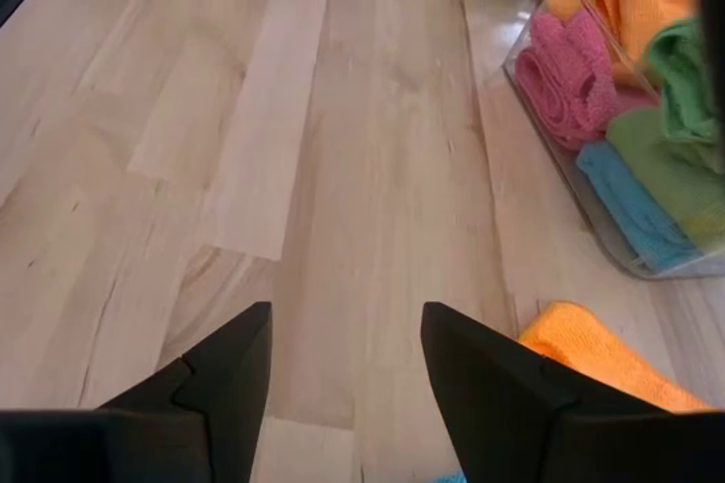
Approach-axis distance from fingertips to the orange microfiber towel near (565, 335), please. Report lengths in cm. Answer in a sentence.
Along the tool axis, the orange microfiber towel near (565, 335) sits beyond the tool tip by 11.5 cm.
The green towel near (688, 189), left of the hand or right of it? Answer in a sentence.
To bring the tool in line with the green towel near (688, 189), nudge it right.
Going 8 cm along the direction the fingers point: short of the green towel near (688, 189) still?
Yes
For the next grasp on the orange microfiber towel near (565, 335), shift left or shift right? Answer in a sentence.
Measured against the claw, the orange microfiber towel near (565, 335) lies right.
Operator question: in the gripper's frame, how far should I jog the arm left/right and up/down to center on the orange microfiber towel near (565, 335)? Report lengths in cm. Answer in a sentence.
The sideways and vertical offset from the gripper's axis to the orange microfiber towel near (565, 335) is 13.0 cm to the right and 7.8 cm down.
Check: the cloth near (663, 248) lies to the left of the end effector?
No
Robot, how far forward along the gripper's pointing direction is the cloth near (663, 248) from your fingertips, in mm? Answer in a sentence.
Counting only the direction the gripper points, the cloth near (663, 248) is ahead of the jaw tips by 178 mm.
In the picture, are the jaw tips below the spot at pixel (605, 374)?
No.
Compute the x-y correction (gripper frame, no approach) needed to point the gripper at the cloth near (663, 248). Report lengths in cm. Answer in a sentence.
To line the gripper up with the cloth near (663, 248) in its own frame, it should move 22.5 cm to the right and 5.0 cm down.
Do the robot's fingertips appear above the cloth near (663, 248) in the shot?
No.
